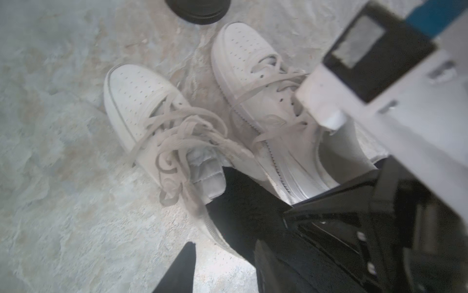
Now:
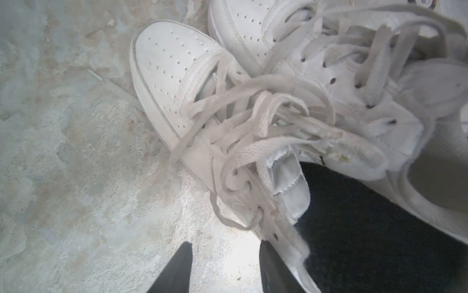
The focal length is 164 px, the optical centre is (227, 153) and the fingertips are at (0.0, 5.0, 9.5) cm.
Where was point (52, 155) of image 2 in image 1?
[83, 126]
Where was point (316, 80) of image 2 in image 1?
[272, 98]
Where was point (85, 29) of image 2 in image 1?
[125, 42]
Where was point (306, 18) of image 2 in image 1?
[272, 62]
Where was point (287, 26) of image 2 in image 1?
[259, 65]
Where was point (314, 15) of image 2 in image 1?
[276, 62]
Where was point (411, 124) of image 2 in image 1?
[313, 125]
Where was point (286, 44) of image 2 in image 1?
[258, 76]
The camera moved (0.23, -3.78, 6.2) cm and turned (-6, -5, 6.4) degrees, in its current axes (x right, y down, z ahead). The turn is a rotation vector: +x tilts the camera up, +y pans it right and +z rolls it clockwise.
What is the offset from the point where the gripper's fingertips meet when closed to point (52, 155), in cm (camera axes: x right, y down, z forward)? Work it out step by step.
Match in image 1: (83, 126)
Lens distortion: small
With the camera's turn undone = (83, 126) rotated by (6, 5, -6.4) degrees = (102, 125)
Parallax in x = 102 − 52 = 50 px
Pixels from centre = 102 − 227 = -125 px
Depth = (focal length × move right − pixels from centre × move ahead) ÷ parallax = (164 × 0.23 − (-125) × 6.2) ÷ 50 = (37.72 − (-775)) ÷ 50 = 812.72 ÷ 50 = 16.3 cm
Right of the camera = (x − centre x) × depth ÷ focal length = (52 − 227) × 16.3 ÷ 164 = -17.4 cm
Down from the camera = (y − centre y) × depth ÷ focal length = (155 − 153) × 16.3 ÷ 164 = 0.2 cm
From the fingertips = (right, down, depth) − fingertips = (-17.4, 0.2, 16.3) − (0.0, 5.0, 9.5) = (-17.4, -4.8, 6.8) cm
Between the fingers? no
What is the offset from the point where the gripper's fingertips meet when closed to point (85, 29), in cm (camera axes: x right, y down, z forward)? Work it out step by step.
Match in image 1: (125, 42)
Lens distortion: small
With the camera's turn undone = (125, 42) rotated by (6, 5, -6.4) degrees = (125, 34)
Parallax in x = 125 − 85 = 40 px
Pixels from centre = 125 − 227 = -102 px
Depth = (focal length × move right − pixels from centre × move ahead) ÷ parallax = (164 × 0.23 − (-102) × 6.2) ÷ 40 = (37.72 − (-632.4)) ÷ 40 = 670.12 ÷ 40 = 16.8 cm
Right of the camera ≈ -14.5 cm
Down from the camera ≈ -12.0 cm
From the fingertips = (right, down, depth) − fingertips = (-14.5, -12.0, 16.8) − (0.0, 5.0, 9.5) = (-14.5, -17.0, 7.3) cm
Between the fingers? no
